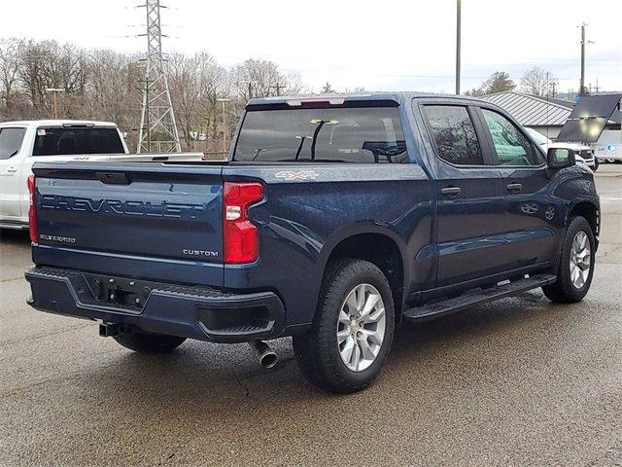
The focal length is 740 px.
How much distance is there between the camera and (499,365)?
538 cm

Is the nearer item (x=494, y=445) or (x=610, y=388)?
(x=494, y=445)

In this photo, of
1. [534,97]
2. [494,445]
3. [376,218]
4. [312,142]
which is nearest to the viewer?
[494,445]

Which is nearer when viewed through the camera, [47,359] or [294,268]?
[294,268]

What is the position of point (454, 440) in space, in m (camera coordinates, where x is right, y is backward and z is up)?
(0.78, -4.04, -1.12)

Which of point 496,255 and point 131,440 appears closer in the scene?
point 131,440

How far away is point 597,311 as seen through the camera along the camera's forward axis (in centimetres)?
704

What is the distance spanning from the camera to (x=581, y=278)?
7398 millimetres

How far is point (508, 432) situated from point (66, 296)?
2.78 metres

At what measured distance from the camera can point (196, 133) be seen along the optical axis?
212ft

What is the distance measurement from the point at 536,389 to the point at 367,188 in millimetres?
1715

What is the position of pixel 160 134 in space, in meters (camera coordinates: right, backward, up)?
(-11.42, -56.41, 7.50)

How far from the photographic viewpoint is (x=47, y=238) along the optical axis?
16.1 ft

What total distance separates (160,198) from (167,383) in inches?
58.0

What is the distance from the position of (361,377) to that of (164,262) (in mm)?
1470

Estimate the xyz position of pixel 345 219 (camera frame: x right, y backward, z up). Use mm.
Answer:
(212, -4559, 87)

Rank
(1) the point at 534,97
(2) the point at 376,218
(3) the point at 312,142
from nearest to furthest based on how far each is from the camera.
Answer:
(2) the point at 376,218, (3) the point at 312,142, (1) the point at 534,97

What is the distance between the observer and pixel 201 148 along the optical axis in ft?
192

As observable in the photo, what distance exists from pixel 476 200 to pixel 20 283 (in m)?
5.85

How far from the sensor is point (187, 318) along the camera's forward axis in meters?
4.07

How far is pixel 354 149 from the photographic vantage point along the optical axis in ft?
18.0

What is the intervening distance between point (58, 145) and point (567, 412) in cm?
966

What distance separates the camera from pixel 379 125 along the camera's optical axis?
5.47m
